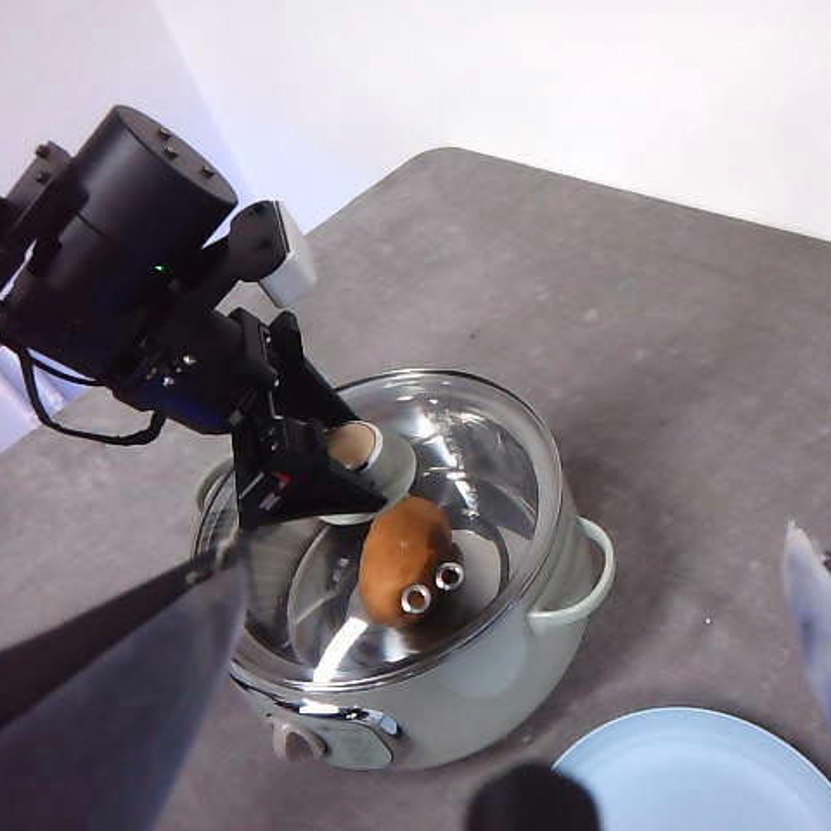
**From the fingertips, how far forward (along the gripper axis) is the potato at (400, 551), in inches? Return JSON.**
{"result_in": 12.7}

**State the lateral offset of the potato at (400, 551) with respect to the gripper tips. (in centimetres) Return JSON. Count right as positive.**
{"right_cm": -7.7}

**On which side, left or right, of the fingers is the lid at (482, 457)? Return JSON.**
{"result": "left"}

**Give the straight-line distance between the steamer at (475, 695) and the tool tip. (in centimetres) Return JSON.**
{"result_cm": 34.2}

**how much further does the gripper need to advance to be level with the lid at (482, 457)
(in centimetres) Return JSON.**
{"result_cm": 40.3}

